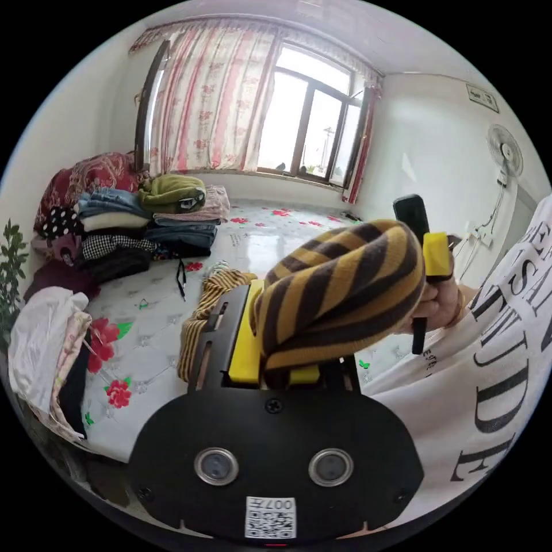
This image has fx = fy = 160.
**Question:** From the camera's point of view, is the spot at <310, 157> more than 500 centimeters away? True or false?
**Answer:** False

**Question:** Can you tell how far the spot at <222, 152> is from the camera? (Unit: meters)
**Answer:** 1.663

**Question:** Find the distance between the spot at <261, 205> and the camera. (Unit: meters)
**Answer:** 2.224

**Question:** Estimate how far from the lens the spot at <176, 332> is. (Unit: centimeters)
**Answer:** 50.6

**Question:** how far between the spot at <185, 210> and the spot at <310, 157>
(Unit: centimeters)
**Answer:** 264.0

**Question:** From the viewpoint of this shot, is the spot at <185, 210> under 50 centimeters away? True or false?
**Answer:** False

